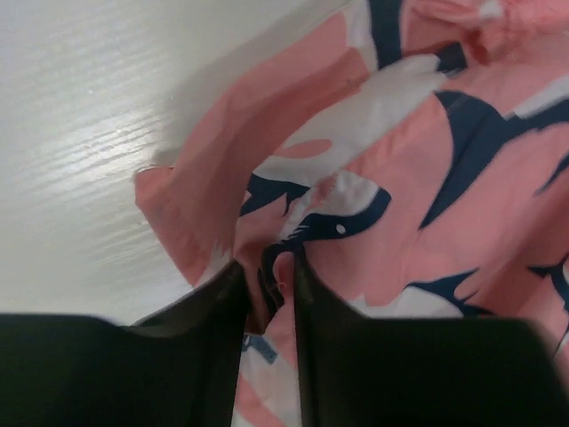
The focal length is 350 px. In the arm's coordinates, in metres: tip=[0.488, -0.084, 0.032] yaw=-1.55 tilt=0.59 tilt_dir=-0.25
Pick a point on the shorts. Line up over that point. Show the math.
Shorts: pixel (400, 178)
Going straight down, the gripper lands at: (270, 255)
Offset right in the image ~ 0.049 m
Offset up in the image ~ 0.035 m
Image right, in the arm's axes = (cos(yaw), sin(yaw)) = (cos(-1.55), sin(-1.55)) = (0.021, -1.000)
Image up, in the arm's axes = (-sin(yaw), cos(yaw)) = (1.000, 0.021)
Move = offset right * image right + offset up * image up = 0.049 * (0.021, -1.000) + 0.035 * (1.000, 0.021) = (0.036, -0.048) m
New position = tip + move = (0.488, -0.084) + (0.036, -0.048) = (0.524, -0.132) m
Length of the move = sqrt(0.036**2 + (-0.048)**2) = 0.060 m
Lined up already (within 0.02 m)? 0.060 >= 0.02, so no
